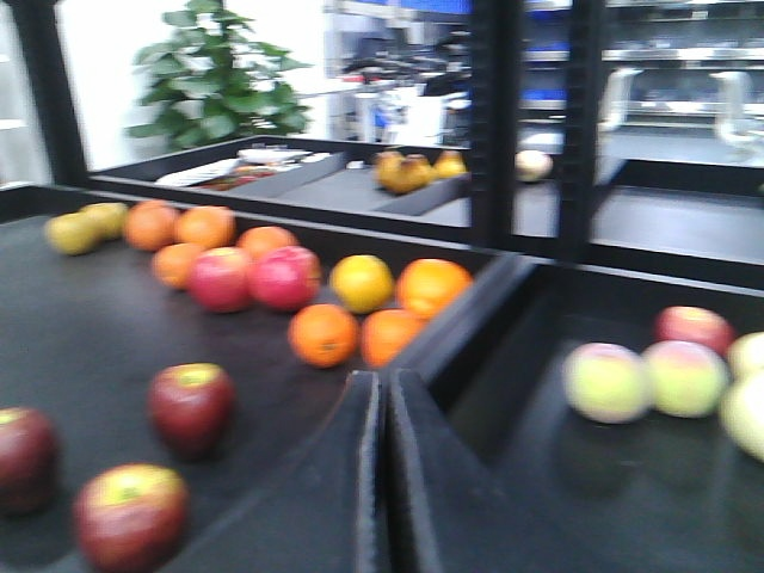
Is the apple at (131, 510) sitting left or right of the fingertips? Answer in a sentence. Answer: In the photo, the apple at (131, 510) is found to the left of the gripper.
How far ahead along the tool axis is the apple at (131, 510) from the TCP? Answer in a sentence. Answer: In the gripper's forward direction, the gap from the tips to the apple at (131, 510) measures 207 millimetres.
